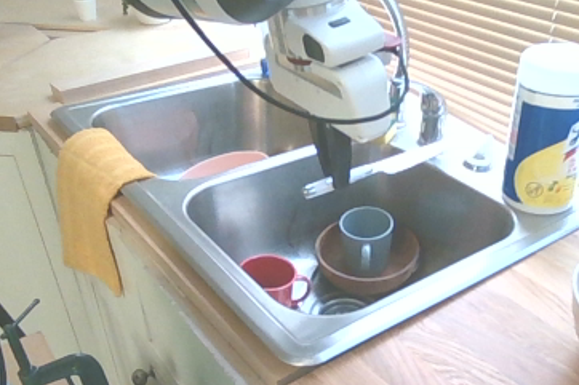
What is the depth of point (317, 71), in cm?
64.2
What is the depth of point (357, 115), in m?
0.600
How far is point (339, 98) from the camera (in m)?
0.620
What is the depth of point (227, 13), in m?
0.517
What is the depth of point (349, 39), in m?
0.572
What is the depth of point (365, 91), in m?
0.592
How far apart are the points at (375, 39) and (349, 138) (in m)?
0.141
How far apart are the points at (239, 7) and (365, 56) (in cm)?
13.6
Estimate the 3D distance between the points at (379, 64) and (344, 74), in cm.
3.7
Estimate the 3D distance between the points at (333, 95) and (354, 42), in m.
0.068
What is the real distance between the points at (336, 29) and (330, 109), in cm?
9.0
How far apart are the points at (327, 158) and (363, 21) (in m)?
0.183
